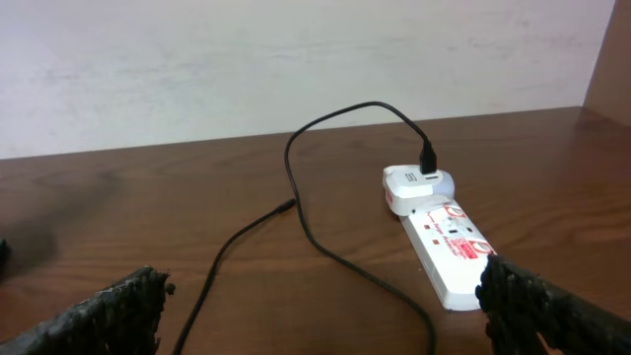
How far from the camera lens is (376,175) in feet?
1.527

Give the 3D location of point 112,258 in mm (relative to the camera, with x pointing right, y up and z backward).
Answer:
(-226, -94, -360)

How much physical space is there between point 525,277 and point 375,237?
0.928 ft

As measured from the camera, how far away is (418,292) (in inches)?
11.43

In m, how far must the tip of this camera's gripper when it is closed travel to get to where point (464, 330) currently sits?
0.221

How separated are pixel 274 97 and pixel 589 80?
1.978ft

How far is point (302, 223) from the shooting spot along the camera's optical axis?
384mm

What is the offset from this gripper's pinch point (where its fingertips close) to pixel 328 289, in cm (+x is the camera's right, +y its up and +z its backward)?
(1.5, -7.2, -20.6)

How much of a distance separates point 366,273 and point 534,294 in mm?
247

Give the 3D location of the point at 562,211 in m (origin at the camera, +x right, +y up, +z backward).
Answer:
(0.289, -0.041, -0.366)

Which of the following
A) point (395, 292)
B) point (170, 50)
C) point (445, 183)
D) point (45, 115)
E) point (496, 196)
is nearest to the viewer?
point (395, 292)

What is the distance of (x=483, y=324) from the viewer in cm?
25.7

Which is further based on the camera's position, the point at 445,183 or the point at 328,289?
the point at 445,183

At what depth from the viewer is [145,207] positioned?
44.3 centimetres

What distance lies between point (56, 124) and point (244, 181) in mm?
401

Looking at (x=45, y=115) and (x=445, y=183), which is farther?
(x=45, y=115)

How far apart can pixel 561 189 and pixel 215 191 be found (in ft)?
1.508

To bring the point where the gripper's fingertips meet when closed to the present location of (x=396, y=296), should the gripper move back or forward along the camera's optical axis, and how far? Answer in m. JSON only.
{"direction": "forward", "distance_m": 0.194}

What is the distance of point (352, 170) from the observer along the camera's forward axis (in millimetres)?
485

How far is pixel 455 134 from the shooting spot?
1.841 feet

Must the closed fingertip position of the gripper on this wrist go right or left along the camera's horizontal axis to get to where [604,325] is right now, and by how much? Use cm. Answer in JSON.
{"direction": "right", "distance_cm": 5.3}

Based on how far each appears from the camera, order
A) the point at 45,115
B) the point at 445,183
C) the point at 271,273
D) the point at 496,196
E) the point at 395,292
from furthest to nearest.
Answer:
1. the point at 45,115
2. the point at 496,196
3. the point at 445,183
4. the point at 271,273
5. the point at 395,292

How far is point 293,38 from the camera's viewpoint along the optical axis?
0.540 metres

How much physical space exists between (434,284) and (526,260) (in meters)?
0.101

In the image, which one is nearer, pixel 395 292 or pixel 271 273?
pixel 395 292

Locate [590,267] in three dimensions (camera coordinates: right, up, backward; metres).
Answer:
(0.260, -0.086, -0.297)

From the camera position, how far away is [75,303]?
310mm
